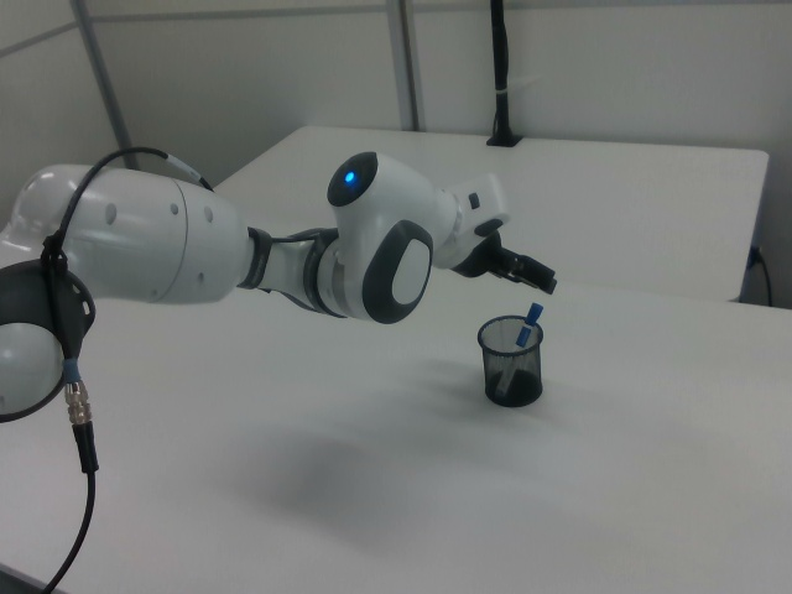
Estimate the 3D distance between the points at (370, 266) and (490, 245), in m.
0.195
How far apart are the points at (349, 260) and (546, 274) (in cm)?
28.3
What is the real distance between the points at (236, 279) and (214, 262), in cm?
3.8
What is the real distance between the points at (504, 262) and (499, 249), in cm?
2.1
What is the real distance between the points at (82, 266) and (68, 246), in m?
0.018
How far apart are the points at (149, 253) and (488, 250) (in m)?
0.436
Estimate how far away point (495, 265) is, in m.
0.920
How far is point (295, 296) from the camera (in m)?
0.853
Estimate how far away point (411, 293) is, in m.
0.794
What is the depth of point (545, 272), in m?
0.946
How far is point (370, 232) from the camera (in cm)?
77.3
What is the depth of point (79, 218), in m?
0.557
